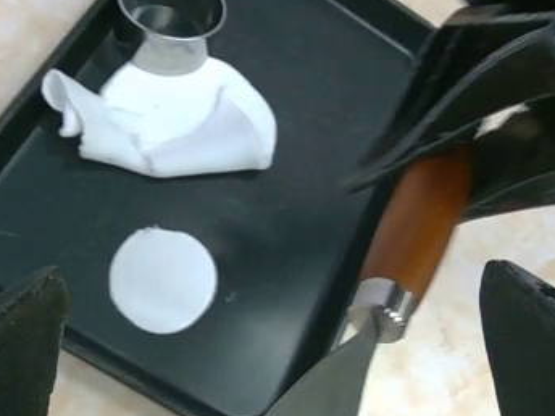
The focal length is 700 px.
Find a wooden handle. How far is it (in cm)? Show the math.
Pixel: (425, 208)
Opposite edges: (389, 202), (453, 232)
Size in the image = sqrt((453 - 389)^2 + (232 - 202)^2) = 71 px
Actual size ≈ 2.5 cm
Depth = focal length * actual size / size in the image = 700 * 2.5 / 71 = 24.6 cm
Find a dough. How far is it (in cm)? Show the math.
Pixel: (163, 273)
Opposite edges: (125, 243), (199, 317)
Size in the image = sqrt((199 - 125)^2 + (317 - 243)^2) = 105 px
Actual size ≈ 6.3 cm
Depth = focal length * actual size / size in the image = 700 * 6.3 / 105 = 42.0 cm
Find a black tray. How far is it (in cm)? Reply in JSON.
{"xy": [36, 208], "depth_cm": 41.3}
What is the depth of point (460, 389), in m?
0.469
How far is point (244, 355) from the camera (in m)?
0.426
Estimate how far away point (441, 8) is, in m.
0.583
